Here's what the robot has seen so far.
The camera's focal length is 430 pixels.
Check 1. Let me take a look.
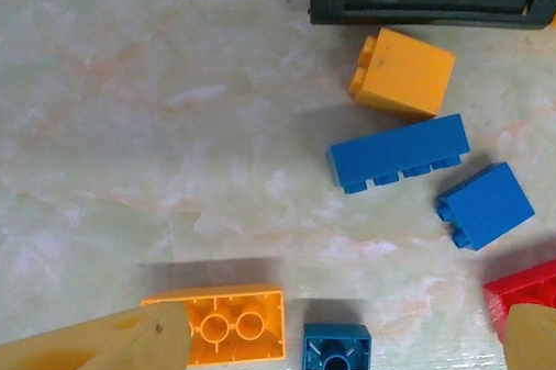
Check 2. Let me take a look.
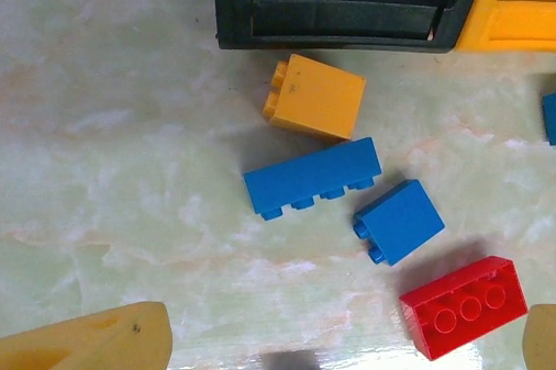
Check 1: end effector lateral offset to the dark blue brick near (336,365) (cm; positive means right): -0.5
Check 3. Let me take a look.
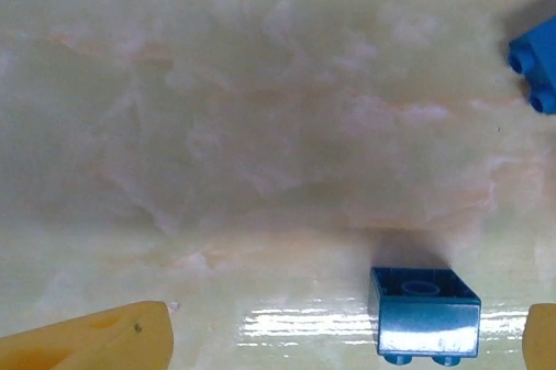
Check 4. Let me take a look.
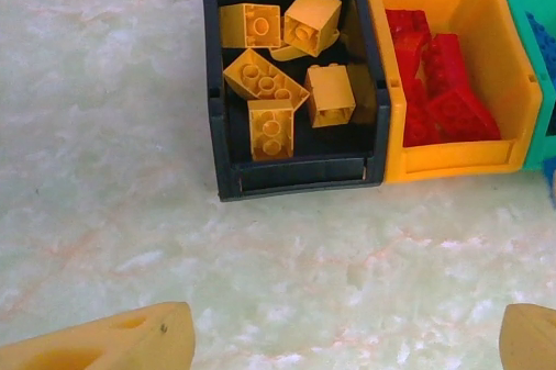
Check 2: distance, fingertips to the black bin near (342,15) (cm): 14.6
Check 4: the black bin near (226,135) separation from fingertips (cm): 20.7
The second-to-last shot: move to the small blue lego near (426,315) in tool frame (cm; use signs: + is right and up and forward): [+2.5, -3.3, +2.5]
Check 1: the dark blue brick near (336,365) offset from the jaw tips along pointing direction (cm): 6.5
